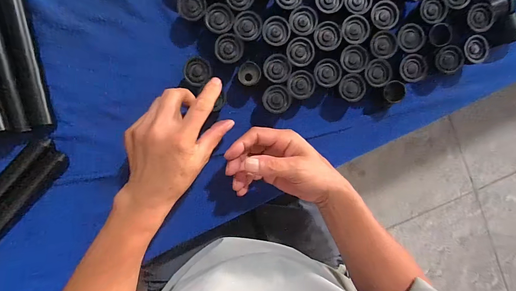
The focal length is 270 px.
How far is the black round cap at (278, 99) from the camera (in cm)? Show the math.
Opposite edges: (261, 98), (292, 98)
Actual span ~ 4.1 cm
Apparent span = 292 - 261 = 31 px
Distance from the camera = focal length * actual span / apparent span = 270 * 4.1 / 31 = 35.7 cm
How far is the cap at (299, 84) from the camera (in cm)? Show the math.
Opposite edges: (301, 70), (301, 99)
Actual span ~ 3.9 cm
Apparent span = 99 - 70 = 29 px
Distance from the camera = focal length * actual span / apparent span = 270 * 3.9 / 29 = 36.3 cm
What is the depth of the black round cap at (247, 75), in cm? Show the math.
Opposite edges: (249, 61), (249, 86)
Actual span ~ 3.3 cm
Apparent span = 86 - 61 = 25 px
Distance from the camera = focal length * actual span / apparent span = 270 * 3.3 / 25 = 35.6 cm
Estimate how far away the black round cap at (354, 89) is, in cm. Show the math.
Opposite edges: (352, 73), (352, 102)
Actual span ~ 3.8 cm
Apparent span = 102 - 73 = 29 px
Distance from the camera = focal length * actual span / apparent span = 270 * 3.8 / 29 = 35.4 cm
